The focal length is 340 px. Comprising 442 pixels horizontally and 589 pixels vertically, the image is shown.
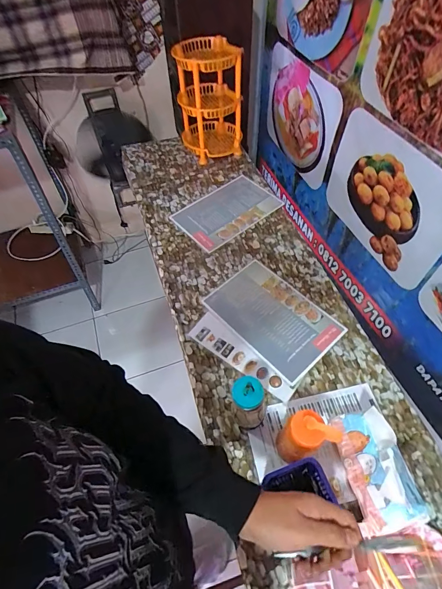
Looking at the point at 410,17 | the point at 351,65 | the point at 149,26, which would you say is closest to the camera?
the point at 410,17

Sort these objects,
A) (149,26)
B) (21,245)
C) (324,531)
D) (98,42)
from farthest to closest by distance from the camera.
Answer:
(21,245), (149,26), (98,42), (324,531)

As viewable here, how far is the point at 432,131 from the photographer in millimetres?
931

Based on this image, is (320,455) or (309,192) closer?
(320,455)

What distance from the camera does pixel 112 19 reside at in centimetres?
122.6

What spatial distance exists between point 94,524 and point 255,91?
2.030m

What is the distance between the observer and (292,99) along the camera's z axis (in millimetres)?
1541

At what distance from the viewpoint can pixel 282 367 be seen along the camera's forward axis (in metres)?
0.814

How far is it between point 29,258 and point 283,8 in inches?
64.02

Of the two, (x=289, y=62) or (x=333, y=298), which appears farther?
(x=289, y=62)

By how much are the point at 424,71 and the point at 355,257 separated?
680 millimetres

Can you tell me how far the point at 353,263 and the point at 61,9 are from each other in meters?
1.446

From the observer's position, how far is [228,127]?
4.404 ft

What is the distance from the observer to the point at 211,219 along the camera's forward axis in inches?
43.28

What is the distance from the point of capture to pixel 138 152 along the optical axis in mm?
1324

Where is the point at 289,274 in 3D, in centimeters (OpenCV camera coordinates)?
(19.6, -5.9, 97.3)

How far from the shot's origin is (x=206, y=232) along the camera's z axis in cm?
107.5

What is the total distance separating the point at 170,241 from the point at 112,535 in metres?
0.878

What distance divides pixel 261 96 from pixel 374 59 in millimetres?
896

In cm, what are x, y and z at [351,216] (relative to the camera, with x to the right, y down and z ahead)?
(54.8, -32.5, 141.2)

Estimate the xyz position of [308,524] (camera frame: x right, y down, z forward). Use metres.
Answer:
(0.099, 0.259, 0.380)

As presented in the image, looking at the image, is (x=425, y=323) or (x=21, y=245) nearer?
(x=425, y=323)

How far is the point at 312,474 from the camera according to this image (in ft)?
1.871
